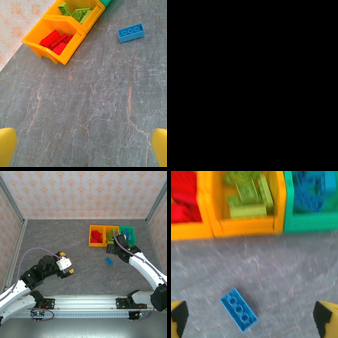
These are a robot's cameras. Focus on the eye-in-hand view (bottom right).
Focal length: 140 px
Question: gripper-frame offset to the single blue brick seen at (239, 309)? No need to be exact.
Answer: 2 centimetres to the left, then 11 centimetres down, then 9 centimetres forward

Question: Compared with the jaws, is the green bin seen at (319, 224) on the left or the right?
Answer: Right

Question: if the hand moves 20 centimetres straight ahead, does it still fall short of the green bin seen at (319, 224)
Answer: No

